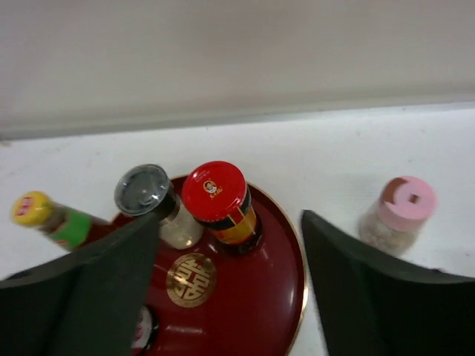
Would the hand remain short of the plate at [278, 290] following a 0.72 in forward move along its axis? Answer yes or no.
Yes
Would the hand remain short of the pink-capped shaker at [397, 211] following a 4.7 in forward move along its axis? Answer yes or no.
No
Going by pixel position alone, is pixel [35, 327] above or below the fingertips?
Below
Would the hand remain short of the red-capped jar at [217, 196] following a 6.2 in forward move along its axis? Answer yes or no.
No
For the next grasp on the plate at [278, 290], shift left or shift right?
right
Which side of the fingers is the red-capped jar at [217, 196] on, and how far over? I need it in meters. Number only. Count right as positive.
-0.016
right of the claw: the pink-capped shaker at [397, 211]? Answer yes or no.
Yes
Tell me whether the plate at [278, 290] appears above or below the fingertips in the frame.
Below
